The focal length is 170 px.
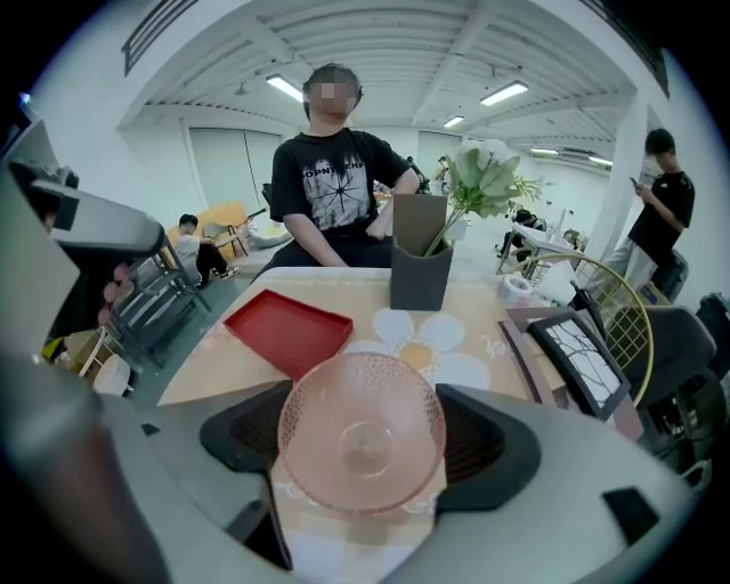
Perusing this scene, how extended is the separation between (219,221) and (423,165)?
16.183ft

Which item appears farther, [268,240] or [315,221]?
[268,240]

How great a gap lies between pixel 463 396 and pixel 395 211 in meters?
0.239

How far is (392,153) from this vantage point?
57.5cm

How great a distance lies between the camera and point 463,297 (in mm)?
279

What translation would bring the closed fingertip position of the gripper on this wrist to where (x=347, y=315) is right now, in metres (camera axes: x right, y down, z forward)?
(-0.021, -0.026, 0.156)

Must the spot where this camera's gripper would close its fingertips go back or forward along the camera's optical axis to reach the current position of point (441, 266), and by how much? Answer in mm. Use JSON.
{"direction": "forward", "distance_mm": 112}

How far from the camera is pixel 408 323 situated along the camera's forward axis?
9.62 inches

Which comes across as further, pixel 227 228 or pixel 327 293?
pixel 227 228

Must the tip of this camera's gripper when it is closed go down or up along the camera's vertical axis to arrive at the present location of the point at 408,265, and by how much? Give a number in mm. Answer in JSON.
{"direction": "up", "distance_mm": 97}

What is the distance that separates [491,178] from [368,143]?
1.947 feet

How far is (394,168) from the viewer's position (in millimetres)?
591

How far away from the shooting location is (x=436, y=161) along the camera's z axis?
12.208 feet

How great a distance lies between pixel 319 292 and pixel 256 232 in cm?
323.4

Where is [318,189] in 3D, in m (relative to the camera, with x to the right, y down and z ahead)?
(-0.169, -0.390, 0.551)

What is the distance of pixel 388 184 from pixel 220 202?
3.549 meters

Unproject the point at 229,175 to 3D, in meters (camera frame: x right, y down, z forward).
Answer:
(-2.648, -2.399, 2.409)

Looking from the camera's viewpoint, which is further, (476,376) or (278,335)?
(278,335)

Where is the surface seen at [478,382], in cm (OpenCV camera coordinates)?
(13.1, 9.8, 16.6)

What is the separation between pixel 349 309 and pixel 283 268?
0.222 metres

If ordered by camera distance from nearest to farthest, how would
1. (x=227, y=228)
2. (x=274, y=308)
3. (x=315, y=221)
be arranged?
1. (x=274, y=308)
2. (x=315, y=221)
3. (x=227, y=228)

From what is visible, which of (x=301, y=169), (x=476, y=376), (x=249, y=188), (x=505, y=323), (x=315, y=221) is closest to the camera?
(x=476, y=376)

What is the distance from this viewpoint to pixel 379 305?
0.907ft

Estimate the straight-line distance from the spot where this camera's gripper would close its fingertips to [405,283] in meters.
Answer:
0.165

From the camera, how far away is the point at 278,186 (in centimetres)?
51.5

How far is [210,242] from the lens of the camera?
5.264 ft

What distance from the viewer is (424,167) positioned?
388.8 centimetres
